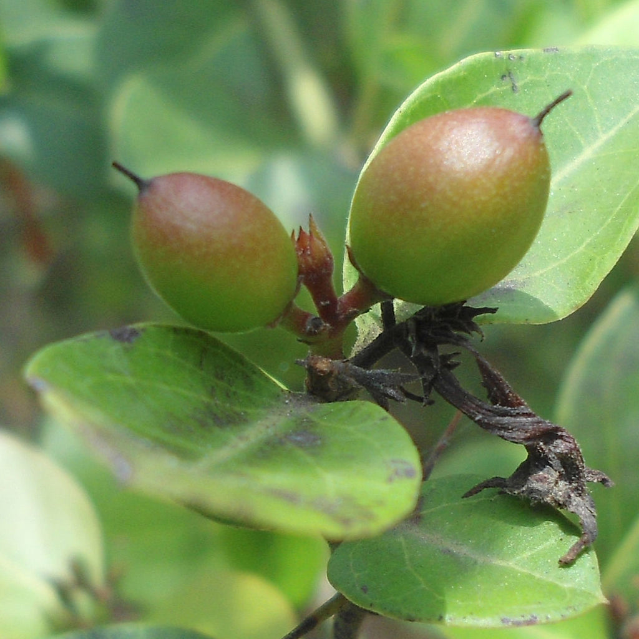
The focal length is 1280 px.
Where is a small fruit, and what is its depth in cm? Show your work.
Position in the image: (450, 204)
Edge pixels: (370, 279), (569, 91)
Apparent size = √((569 − 370)² + (279 − 91)²) = 274 px
Real size ≈ 2.1 cm
Distance from the camera = focal length × real size ÷ apparent size = 1280 × 2.1 ÷ 274 = 9.8 cm
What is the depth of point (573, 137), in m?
0.123
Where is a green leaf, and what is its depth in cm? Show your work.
Position in the image: (228, 434)
Edge pixels: (29, 364), (413, 501)
Apparent size = √((413 − 29)² + (501 − 364)²) = 408 px
Real size ≈ 3.1 cm
Distance from the camera = focal length × real size ÷ apparent size = 1280 × 3.1 ÷ 408 = 9.7 cm
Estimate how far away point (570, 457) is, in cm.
10.9
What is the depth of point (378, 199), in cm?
10.0
